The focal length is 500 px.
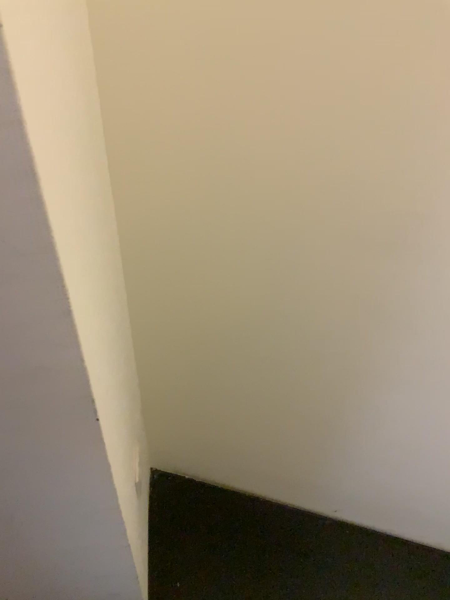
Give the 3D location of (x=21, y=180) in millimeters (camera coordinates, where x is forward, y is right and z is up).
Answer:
(385, -156, 87)

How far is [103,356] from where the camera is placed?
71cm

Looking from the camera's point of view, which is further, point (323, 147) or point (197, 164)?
point (197, 164)

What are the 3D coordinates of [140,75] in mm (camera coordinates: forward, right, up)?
(697, -116, 304)

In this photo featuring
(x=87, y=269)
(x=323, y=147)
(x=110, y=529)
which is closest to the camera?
(x=87, y=269)

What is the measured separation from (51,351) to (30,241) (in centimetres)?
15

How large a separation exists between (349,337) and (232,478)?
705 mm

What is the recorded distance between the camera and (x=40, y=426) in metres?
0.62

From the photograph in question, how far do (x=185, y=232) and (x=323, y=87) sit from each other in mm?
340

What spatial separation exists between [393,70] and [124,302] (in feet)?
2.09

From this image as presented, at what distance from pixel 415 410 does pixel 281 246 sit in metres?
0.46

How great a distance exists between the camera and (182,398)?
48.2 inches

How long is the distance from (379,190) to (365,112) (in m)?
0.11

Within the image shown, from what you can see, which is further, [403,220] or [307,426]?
[307,426]

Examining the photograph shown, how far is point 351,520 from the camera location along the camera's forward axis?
4.56 feet

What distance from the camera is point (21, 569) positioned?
3.07 feet

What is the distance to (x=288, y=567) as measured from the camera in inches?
51.8

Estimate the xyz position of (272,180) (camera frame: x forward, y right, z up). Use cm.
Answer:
(75, 7, 17)

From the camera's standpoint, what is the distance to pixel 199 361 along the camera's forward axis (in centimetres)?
110

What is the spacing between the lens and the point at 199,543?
4.44ft

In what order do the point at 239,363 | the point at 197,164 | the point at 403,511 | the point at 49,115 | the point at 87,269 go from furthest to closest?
the point at 403,511 → the point at 239,363 → the point at 197,164 → the point at 87,269 → the point at 49,115

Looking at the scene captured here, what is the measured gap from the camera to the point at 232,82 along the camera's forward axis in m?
0.67

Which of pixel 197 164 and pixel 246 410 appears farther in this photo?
pixel 246 410
